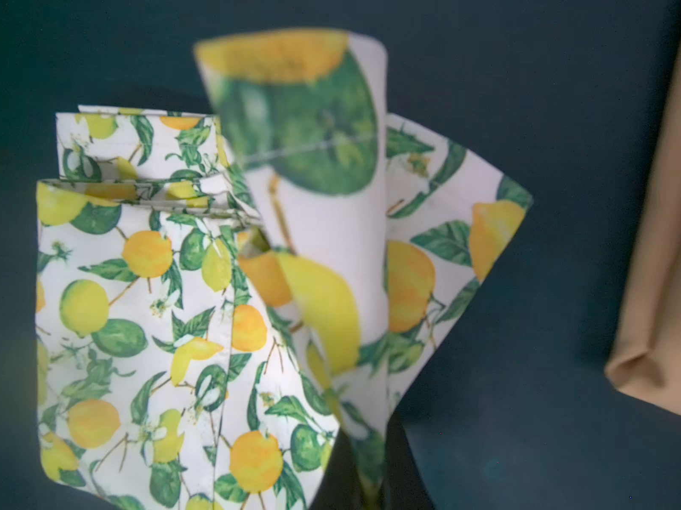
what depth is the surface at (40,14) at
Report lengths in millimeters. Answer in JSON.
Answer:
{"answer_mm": 188}
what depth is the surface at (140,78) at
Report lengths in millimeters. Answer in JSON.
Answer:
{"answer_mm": 182}
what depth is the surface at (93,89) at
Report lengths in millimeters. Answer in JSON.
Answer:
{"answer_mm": 186}
